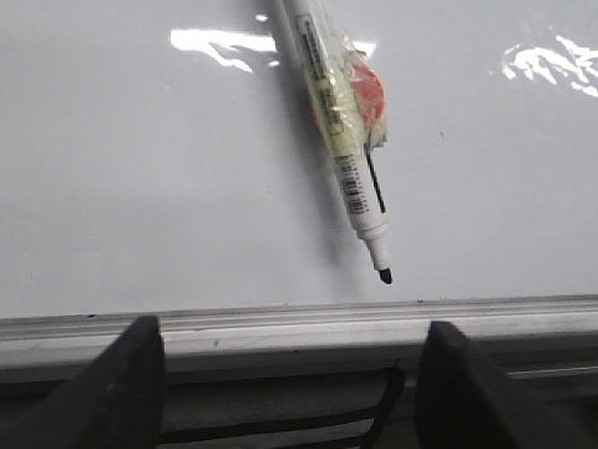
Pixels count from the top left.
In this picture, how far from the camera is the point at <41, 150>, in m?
approx. 0.218 meters
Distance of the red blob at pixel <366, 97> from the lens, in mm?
approx. 230 millimeters
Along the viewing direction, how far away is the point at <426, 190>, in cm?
approx. 26.2 centimeters
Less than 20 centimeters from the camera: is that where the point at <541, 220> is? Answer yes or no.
no
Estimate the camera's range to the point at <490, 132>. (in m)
approx. 0.262 meters
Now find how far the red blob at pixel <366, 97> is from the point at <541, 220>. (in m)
approx. 0.107 meters
